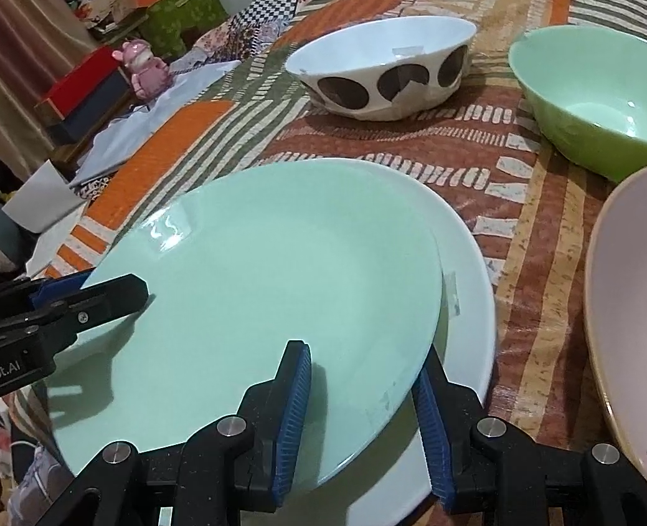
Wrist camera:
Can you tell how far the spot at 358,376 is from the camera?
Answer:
0.116 meters
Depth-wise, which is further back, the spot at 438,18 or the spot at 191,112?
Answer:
the spot at 191,112
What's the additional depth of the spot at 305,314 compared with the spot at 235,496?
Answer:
0.082 meters
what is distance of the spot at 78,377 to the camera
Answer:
0.144 meters
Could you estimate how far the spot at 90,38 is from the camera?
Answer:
1.308 meters
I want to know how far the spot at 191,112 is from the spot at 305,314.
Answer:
0.353 meters
